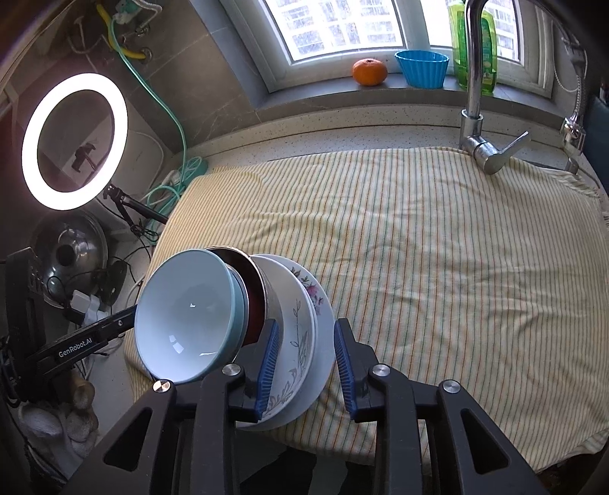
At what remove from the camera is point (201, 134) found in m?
0.551

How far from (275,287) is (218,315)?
84mm

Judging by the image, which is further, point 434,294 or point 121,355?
point 121,355

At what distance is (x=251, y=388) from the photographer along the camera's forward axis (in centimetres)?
7.2

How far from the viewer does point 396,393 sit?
0.063 metres

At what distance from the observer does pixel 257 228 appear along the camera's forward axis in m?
0.336

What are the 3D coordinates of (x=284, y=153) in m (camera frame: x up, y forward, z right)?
(0.245, 0.478, -0.048)

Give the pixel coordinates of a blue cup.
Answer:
(420, 68)

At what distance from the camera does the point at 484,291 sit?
200 mm

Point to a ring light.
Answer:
(74, 140)

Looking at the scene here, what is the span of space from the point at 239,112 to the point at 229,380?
23.53 inches

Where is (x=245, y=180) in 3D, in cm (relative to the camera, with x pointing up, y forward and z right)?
(16.1, 41.9, -11.6)

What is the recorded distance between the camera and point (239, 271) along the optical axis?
0.603 ft

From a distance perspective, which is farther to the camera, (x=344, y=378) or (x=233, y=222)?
(x=233, y=222)

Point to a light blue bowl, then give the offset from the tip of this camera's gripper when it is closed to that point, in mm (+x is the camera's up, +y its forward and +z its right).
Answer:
(187,316), offset (-8, 51, -103)

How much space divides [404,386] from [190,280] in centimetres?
17.8

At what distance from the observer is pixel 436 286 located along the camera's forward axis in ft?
0.733

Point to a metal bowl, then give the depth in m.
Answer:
[266, 293], 0.164 m

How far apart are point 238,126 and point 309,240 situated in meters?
0.433

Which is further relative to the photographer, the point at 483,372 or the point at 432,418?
the point at 483,372

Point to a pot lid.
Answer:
(68, 248)

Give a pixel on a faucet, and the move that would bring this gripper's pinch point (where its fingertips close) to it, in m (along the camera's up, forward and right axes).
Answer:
[475, 114], offset (0.256, 0.092, 0.246)

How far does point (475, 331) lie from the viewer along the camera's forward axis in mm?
187
